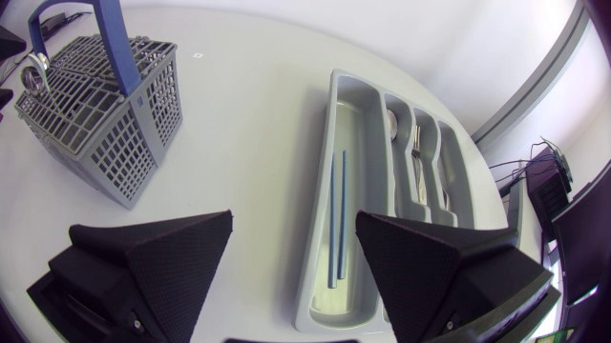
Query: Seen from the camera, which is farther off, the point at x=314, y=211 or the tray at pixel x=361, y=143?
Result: the tray at pixel x=361, y=143
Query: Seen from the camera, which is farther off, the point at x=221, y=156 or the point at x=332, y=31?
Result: the point at x=332, y=31
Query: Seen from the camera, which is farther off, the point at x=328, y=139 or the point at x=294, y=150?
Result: the point at x=294, y=150
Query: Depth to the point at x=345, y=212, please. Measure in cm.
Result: around 25.9 cm
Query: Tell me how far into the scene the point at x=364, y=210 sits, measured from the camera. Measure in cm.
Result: around 26.7 cm
